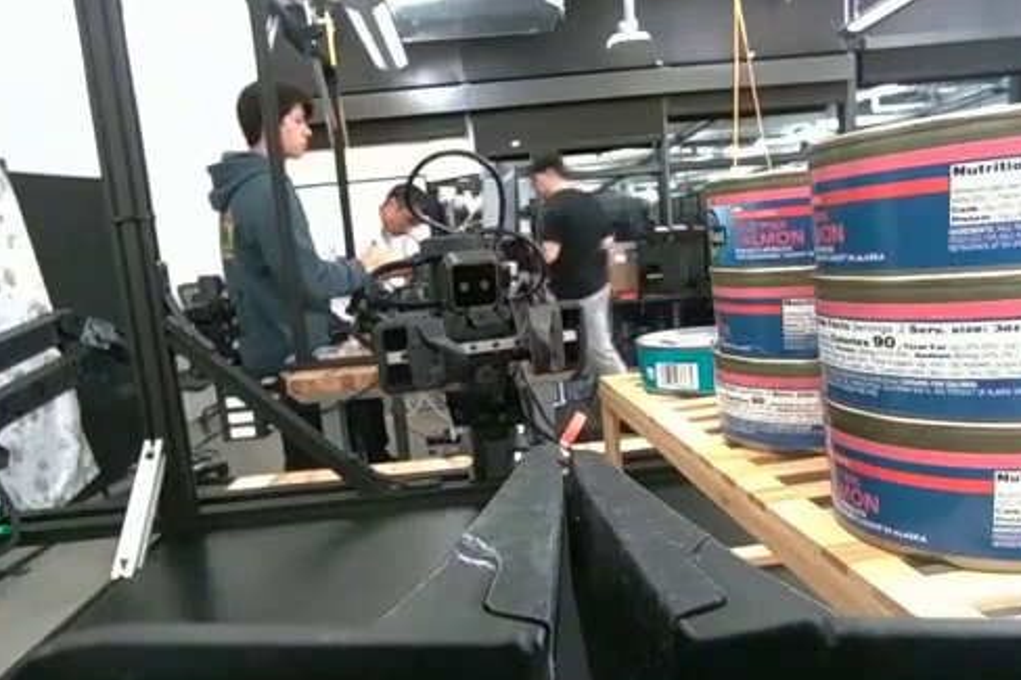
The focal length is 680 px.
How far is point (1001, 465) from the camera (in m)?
0.179
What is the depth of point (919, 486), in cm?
19.0
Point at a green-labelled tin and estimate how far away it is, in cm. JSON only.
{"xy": [672, 350], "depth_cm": 43.5}
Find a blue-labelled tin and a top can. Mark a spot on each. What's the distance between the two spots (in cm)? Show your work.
Blue-labelled tin: pixel (984, 496), depth ≈ 18.2 cm
Top can: pixel (988, 187), depth ≈ 16.6 cm
Difference in the image plane ≈ 8.0 cm
Depth difference = 18.2 - 16.6 = 1.6 cm
Distance = √(difference in the image plane² + depth difference²) = √(8.0² + 1.6²) = 8.2 cm
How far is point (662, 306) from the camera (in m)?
4.498
